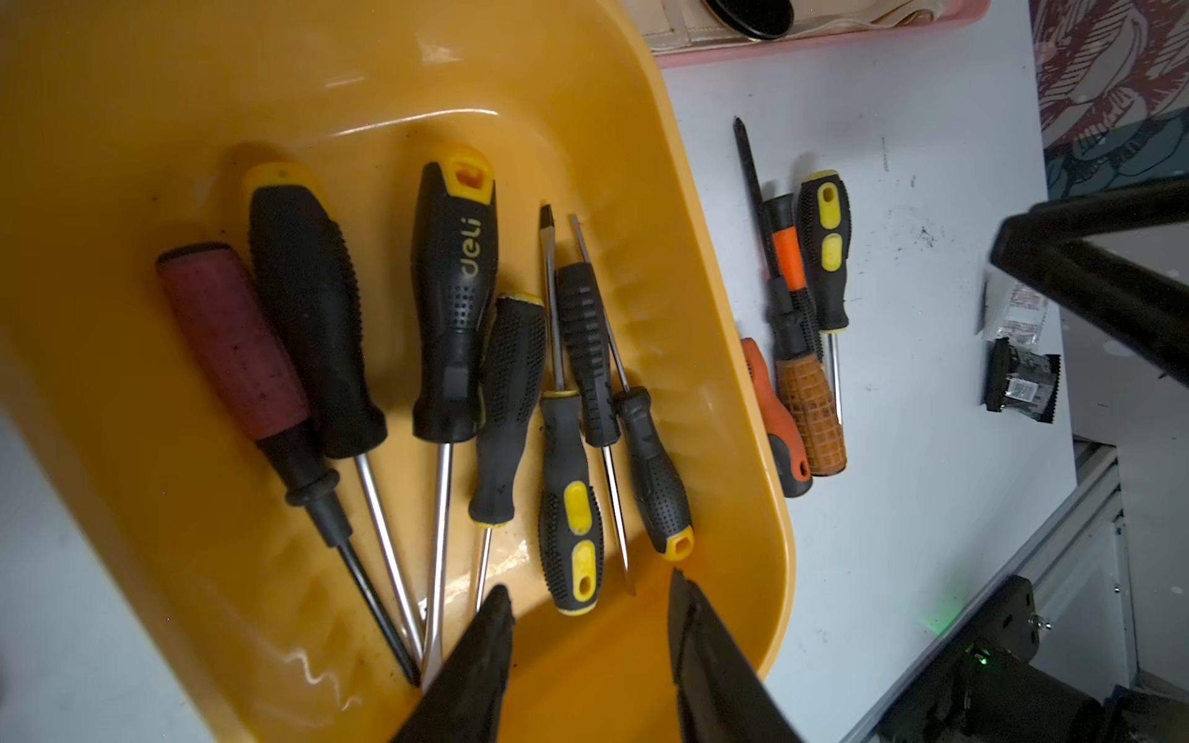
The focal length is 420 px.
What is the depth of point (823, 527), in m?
0.26
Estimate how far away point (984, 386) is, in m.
0.34
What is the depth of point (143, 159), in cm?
11.0
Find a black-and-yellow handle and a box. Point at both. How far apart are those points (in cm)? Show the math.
Black-and-yellow handle: pixel (573, 514), depth ≈ 16.3 cm
Box: pixel (386, 78), depth ≈ 13.5 cm
Gap across the image ≈ 15.4 cm
Depth gap = 16.3 − 13.5 = 2.8 cm
Distance = √(gap across the image² + depth gap²) = √(15.4² + 2.8²) = 15.7 cm
